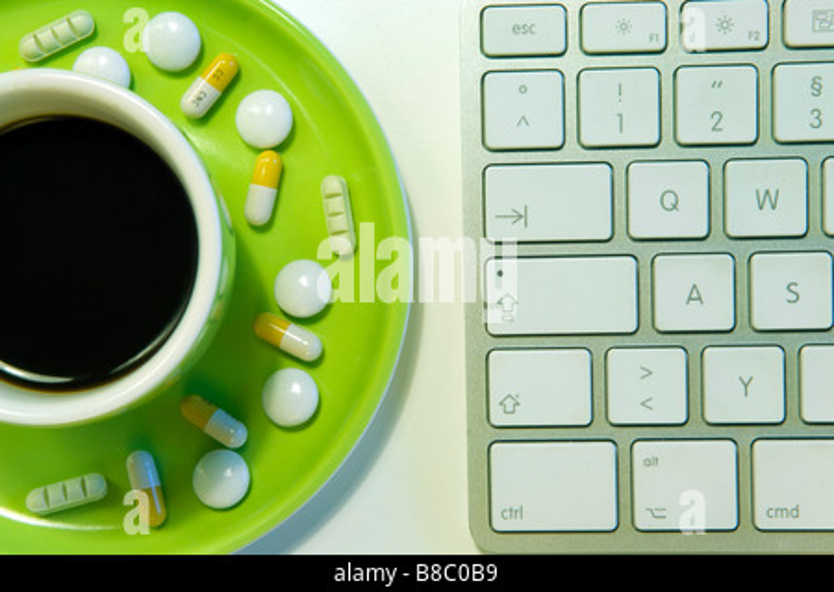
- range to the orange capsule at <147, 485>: 23.5 centimeters
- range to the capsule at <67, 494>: 23.6 centimeters
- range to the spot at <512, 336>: 23.5 centimeters
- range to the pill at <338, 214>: 23.4 centimeters
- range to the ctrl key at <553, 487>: 23.6 centimeters
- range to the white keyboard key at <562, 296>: 23.4 centimeters
